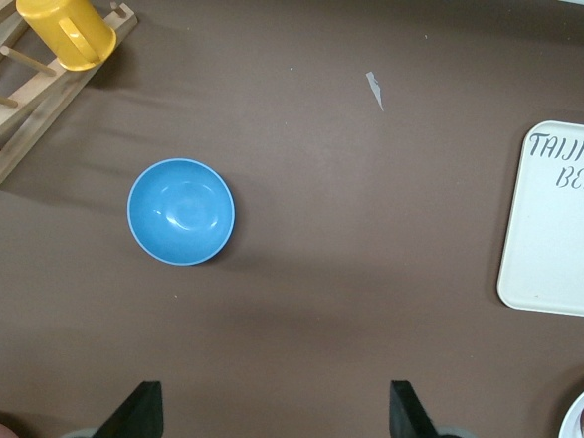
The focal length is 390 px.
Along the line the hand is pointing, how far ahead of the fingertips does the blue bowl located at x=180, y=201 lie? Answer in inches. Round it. approx. 14 inches
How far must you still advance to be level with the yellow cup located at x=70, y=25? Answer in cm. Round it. approx. 27 centimeters
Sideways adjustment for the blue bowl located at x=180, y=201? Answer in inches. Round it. left by 6 inches
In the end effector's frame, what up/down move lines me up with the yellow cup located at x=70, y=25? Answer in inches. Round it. up by 11 inches
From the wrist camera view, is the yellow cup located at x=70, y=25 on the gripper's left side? yes
